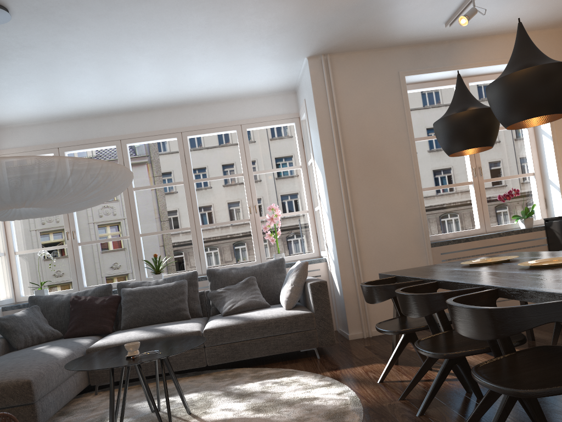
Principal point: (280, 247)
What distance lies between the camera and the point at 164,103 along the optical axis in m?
5.44

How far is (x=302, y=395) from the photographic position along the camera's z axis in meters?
3.13

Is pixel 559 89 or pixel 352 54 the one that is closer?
pixel 559 89

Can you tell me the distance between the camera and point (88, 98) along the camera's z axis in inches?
195

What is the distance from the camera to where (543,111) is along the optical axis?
234 centimetres

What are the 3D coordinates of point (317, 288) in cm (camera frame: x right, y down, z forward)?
(31, 35, 413)

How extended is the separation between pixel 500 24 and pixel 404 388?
367cm

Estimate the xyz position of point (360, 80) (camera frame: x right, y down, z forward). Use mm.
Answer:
(783, -1648, 4793)

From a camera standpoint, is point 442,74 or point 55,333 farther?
point 442,74

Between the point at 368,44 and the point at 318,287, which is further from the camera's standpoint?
the point at 368,44

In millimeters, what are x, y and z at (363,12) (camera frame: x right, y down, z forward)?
(679, -1927, 3991)

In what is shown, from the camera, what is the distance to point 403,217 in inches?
189

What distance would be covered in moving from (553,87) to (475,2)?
89.1 inches

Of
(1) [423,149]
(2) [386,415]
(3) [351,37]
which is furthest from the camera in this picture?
(1) [423,149]

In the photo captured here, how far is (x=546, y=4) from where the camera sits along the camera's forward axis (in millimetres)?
4350

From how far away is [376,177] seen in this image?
4786 millimetres

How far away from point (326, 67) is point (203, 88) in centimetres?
134

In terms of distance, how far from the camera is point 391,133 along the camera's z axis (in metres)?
4.81

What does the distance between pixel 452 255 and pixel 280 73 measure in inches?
101

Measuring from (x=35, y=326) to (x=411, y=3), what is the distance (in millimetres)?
4326

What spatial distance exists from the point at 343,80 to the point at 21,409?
3879 mm

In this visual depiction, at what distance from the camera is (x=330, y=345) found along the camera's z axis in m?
4.14

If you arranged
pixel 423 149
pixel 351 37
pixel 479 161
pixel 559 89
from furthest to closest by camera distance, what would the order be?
pixel 423 149, pixel 479 161, pixel 351 37, pixel 559 89
